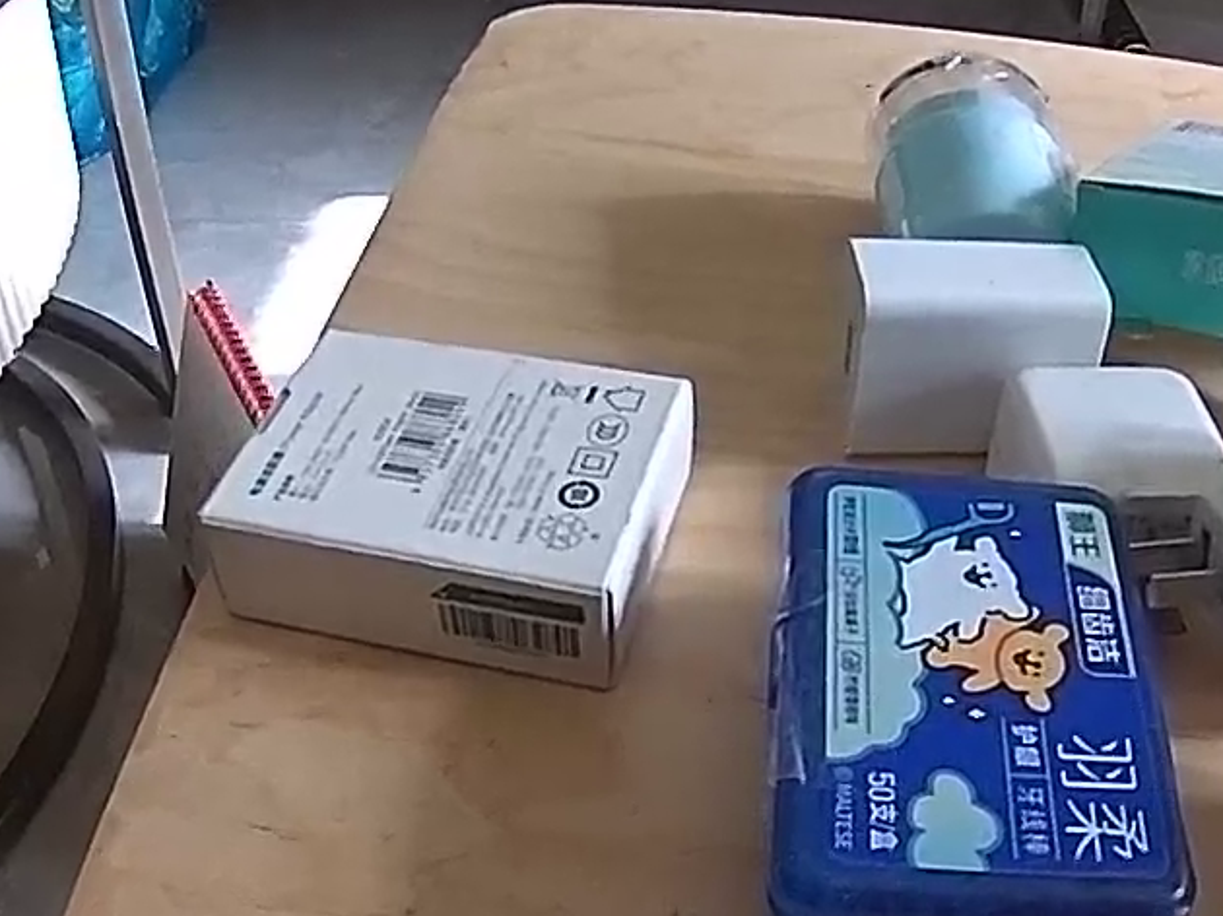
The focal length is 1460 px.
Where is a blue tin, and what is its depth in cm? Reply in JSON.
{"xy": [975, 746], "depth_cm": 20.4}
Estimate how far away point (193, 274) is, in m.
1.007
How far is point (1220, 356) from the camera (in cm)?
30.5
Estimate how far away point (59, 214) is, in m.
0.595
